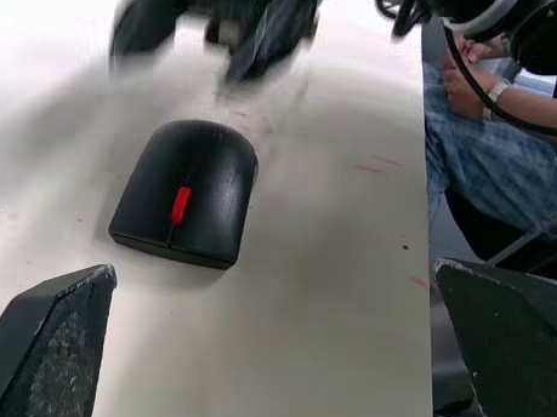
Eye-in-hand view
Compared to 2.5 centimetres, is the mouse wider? Yes.
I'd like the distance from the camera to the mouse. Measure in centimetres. 20.5 centimetres.
